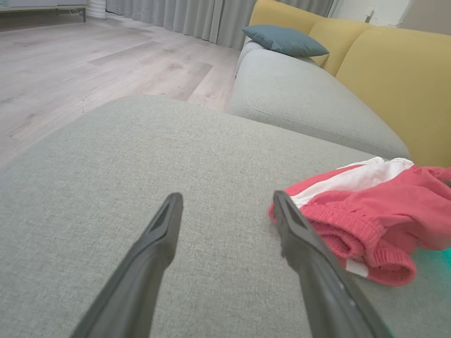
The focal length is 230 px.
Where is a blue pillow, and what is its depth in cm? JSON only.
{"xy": [283, 40], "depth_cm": 150.5}
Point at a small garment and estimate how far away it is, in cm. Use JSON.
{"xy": [379, 207], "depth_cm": 19.3}
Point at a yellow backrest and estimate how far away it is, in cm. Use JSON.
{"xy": [440, 82], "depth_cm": 69.1}
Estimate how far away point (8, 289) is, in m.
0.148
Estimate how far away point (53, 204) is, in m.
0.202
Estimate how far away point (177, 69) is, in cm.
184.8
